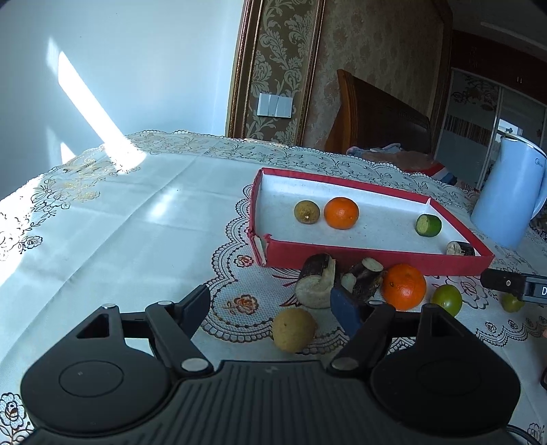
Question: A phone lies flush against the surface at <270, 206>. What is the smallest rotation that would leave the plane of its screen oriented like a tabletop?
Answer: Roughly 1 deg.

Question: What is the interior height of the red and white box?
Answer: Roughly 1.3 inches.

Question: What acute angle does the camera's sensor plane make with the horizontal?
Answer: Roughly 61 deg.

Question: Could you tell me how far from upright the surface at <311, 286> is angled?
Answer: Roughly 26 deg.

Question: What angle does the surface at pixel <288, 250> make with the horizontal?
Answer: Roughly 80 deg.

